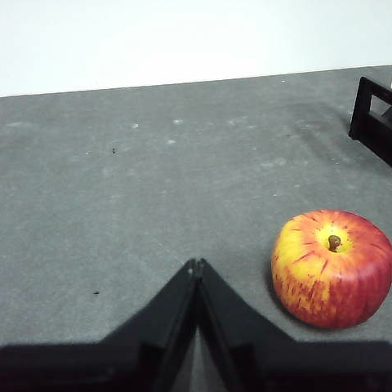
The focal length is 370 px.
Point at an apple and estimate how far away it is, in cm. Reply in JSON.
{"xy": [333, 268], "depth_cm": 21.1}
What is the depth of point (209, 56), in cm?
69.4
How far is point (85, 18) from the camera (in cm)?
62.9
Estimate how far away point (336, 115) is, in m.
0.546
